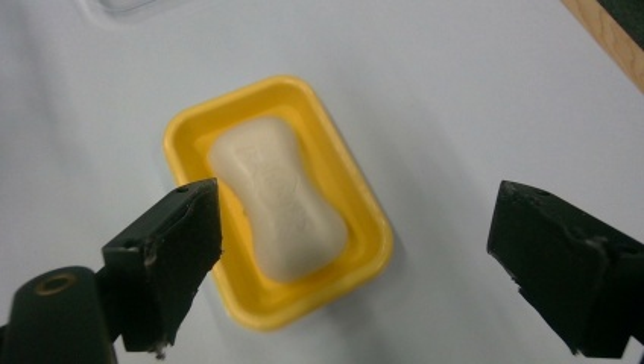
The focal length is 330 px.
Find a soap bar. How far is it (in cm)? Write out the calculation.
Position in the image: (298, 228)
Edges: (241, 125), (314, 270)
Size in pixels = sqrt((314 - 241)**2 + (270 - 125)**2) = 162 px
Real size ~ 8.7 cm
Distance = focal length * real size / size in pixels = 330 * 8.7 / 162 = 17.7 cm
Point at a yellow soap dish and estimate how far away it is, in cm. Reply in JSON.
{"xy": [265, 302], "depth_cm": 16.8}
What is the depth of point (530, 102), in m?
0.251
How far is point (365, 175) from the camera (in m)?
0.222
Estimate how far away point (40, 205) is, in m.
0.200
